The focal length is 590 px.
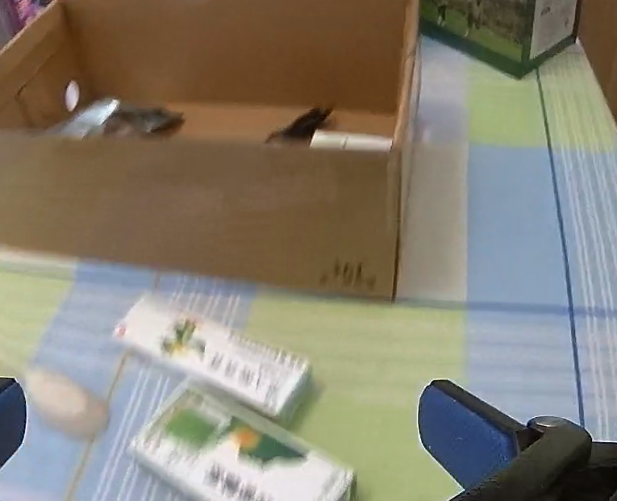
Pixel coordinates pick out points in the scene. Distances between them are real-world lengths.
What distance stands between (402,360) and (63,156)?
0.822 ft

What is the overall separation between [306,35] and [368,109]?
0.091 metres

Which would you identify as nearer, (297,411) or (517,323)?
(297,411)

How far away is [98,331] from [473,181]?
31.3 cm

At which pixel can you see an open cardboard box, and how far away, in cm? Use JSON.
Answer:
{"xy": [192, 198], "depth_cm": 36.3}

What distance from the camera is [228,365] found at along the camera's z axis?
352mm

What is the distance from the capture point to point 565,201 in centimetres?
45.6

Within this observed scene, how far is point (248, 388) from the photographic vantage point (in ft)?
1.117

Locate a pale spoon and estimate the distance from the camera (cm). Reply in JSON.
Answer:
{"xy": [63, 399], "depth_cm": 34.8}

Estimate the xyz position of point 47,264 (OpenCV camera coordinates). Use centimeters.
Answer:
(-20.8, 1.2, 45.1)

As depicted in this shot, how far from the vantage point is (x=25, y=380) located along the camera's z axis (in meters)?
0.371

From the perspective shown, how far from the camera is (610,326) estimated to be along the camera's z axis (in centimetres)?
37.8

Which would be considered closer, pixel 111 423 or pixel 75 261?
pixel 111 423

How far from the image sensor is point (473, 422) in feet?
0.356

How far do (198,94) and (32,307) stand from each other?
0.263 m

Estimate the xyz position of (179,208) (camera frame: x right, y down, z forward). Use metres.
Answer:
(-0.081, -0.026, 0.374)

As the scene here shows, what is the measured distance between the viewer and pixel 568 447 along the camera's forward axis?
84mm

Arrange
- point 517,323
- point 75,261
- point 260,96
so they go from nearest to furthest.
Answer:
1. point 517,323
2. point 75,261
3. point 260,96

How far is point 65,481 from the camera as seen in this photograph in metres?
0.326
